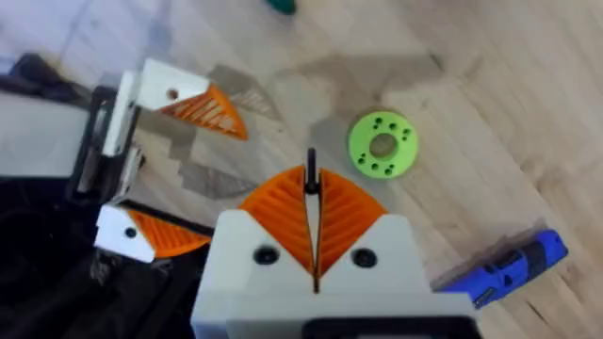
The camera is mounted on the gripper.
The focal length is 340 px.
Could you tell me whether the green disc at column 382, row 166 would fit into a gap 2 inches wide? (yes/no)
No.
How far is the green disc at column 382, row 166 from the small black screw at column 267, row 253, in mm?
333
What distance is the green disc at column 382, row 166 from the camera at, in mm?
451
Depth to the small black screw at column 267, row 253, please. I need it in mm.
140
